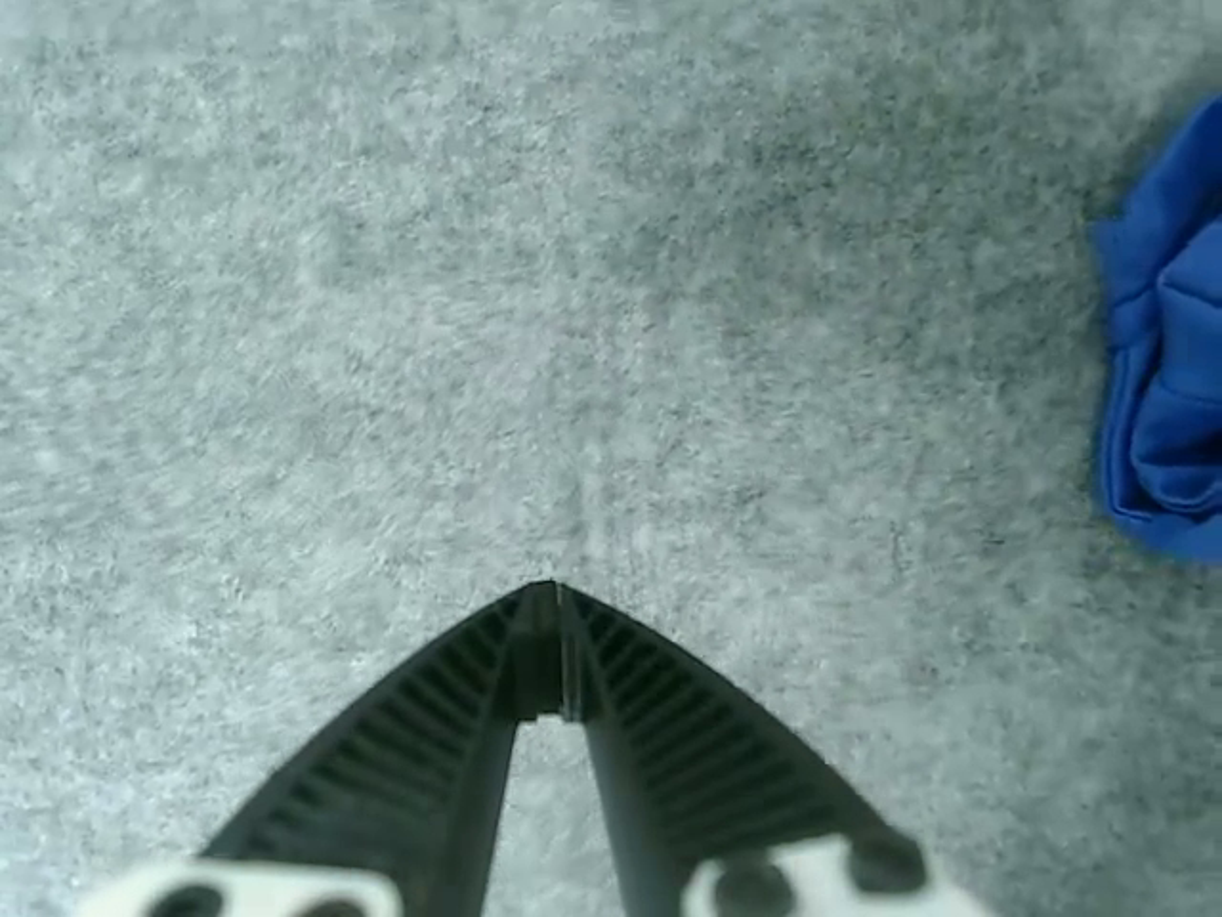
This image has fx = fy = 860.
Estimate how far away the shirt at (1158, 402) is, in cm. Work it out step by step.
Actual span ~ 8.7 cm
Edge pixels: (1158, 159), (1158, 549)
Apparent span = 549 - 159 = 390 px
Depth = focal length * actual span / apparent span = 860 * 8.7 / 390 = 19.2 cm
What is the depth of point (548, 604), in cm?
12.3
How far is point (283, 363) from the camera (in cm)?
21.5
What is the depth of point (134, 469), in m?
0.224
